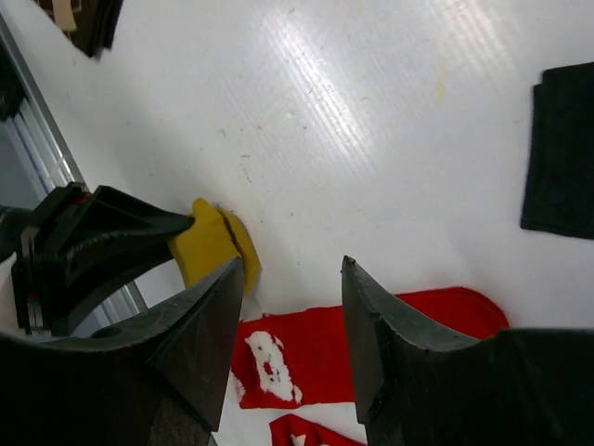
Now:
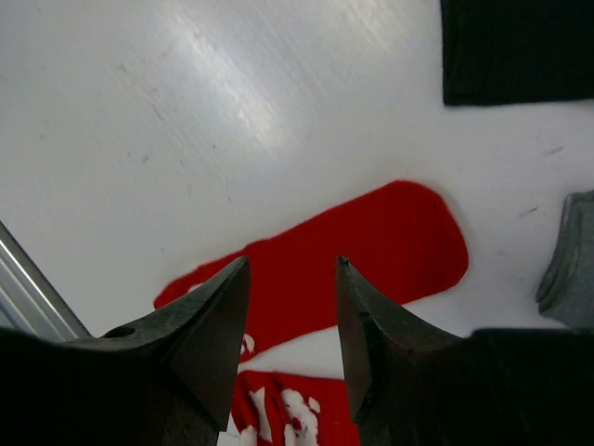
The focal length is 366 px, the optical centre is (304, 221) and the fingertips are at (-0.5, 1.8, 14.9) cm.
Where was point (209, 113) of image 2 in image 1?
[292, 185]
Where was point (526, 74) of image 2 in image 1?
out of view
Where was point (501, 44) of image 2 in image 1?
[592, 182]
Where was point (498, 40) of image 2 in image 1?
[590, 178]
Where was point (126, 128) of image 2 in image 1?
[219, 183]
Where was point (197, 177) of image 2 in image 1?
[273, 238]
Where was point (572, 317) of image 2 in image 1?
out of view
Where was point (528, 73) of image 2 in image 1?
out of view
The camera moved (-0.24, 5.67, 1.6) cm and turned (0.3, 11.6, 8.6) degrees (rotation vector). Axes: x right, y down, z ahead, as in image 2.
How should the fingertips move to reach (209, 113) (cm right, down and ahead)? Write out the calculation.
Same point in image 1: (292, 185)
Lens distortion: small
With the camera's turn undone = (292, 185) rotated by (-0.3, -11.6, -8.6) degrees = (211, 194)
Disparity in y = 194 - 113 = 81 px
Pixels from centre = 194 - 221 = -27 px
Depth = (focal length * move down - pixels from centre * move ahead) / disparity = (366 * 5.67 - (-27) * 1.6) / 81 = (2075.22 - (-43.2)) / 81 = 2118.42 / 81 = 26.2 cm
Right of the camera = (x - centre x) * depth / focal length = (209 - 304) * 26.2 / 366 = -6.8 cm
Down from the camera = (y - centre y) * depth / focal length = (113 - 221) * 26.2 / 366 = -7.7 cm
From the fingertips = (right, down, depth) - fingertips = (-6.8, -7.7, 26.2) - (-0.5, 1.8, 14.9) = (-6.3, -9.5, 11.3) cm
Between the fingers? no
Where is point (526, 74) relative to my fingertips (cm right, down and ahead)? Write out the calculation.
Same point in image 1: out of view, so can't triangulate
Estimated depth ~ 19.2 cm
Right of the camera ~ 11.8 cm
Down from the camera ~ -7.8 cm
From the fingertips = (right, down, depth) - fingertips = (11.8, -7.8, 19.2) - (-0.5, 1.8, 14.9) = (12.3, -9.6, 4.3) cm
Between the fingers? no
